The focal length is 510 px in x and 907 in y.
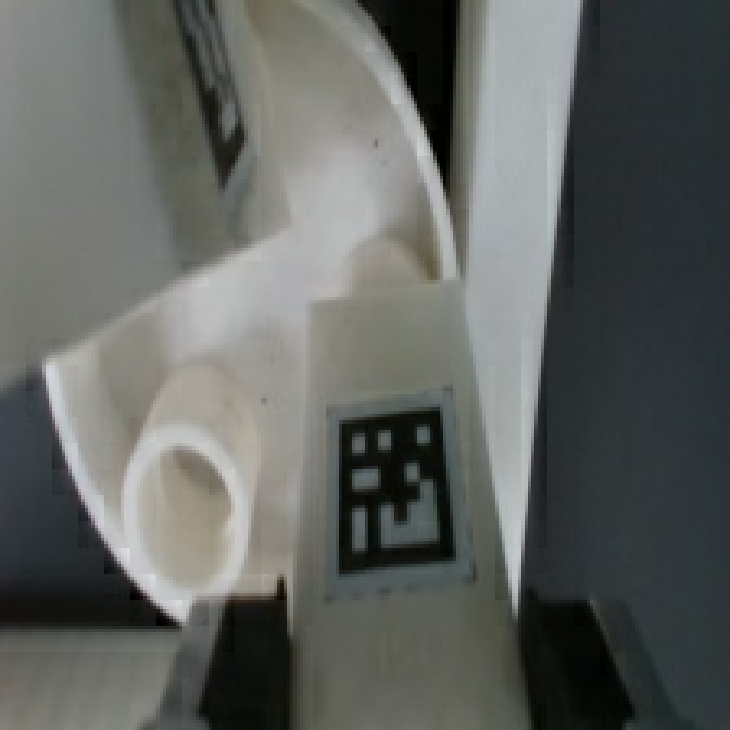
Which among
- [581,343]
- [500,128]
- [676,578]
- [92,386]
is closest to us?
[500,128]

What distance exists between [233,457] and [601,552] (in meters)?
0.128

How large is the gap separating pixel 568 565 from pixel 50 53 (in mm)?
173

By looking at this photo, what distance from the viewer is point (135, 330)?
14.6 centimetres

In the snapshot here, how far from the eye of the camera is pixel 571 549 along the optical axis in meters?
0.180

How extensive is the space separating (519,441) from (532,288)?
2.4 cm

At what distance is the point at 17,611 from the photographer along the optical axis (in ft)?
0.574

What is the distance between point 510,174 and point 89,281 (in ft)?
0.283

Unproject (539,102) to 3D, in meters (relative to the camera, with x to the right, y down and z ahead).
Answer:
(0.037, -0.032, 0.113)

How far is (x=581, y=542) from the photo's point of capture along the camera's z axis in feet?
0.591

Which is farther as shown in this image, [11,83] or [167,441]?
[167,441]

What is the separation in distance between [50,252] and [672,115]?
15.4 cm

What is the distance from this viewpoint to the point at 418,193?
0.438 feet

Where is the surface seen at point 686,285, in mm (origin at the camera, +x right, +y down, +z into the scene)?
(97, -13, 159)

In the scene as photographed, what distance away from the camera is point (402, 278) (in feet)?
0.452

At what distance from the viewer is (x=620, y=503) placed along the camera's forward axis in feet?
0.580

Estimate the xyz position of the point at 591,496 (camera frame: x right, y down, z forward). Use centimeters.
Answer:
(7.5, 2.6, 17.6)

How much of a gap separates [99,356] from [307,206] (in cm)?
6.3

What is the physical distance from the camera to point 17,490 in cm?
16.5

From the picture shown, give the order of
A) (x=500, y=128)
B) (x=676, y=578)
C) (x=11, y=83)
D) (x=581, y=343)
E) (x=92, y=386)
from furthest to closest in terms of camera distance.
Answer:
(x=676, y=578)
(x=581, y=343)
(x=92, y=386)
(x=500, y=128)
(x=11, y=83)

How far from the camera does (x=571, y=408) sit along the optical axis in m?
0.167

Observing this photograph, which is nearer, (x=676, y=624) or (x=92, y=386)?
(x=92, y=386)

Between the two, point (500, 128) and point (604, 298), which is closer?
point (500, 128)
